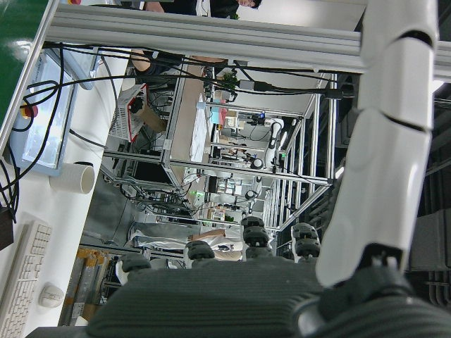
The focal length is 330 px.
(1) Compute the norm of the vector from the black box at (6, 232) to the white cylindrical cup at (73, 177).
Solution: Approx. 267 millimeters
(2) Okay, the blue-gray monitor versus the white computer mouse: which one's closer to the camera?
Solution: The blue-gray monitor
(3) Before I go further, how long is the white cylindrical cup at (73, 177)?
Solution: Approx. 114 millimeters
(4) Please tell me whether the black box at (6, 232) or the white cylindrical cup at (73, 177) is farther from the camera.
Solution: The white cylindrical cup
